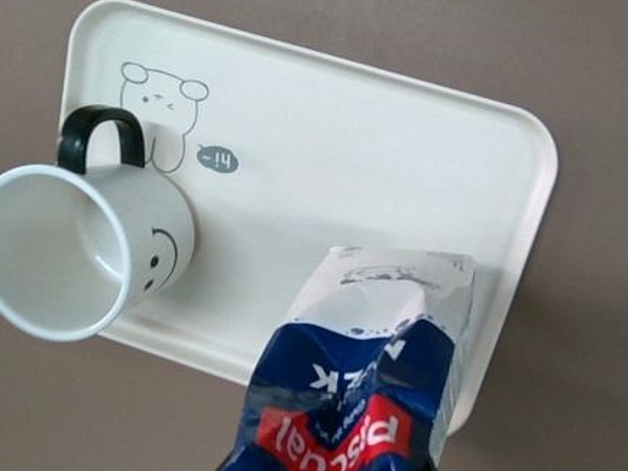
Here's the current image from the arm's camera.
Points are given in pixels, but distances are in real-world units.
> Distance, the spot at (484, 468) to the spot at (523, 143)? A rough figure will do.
Approx. 9 inches.
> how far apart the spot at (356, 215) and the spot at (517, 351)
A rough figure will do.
Approx. 5 inches.
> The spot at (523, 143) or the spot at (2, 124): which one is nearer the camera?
The spot at (523, 143).
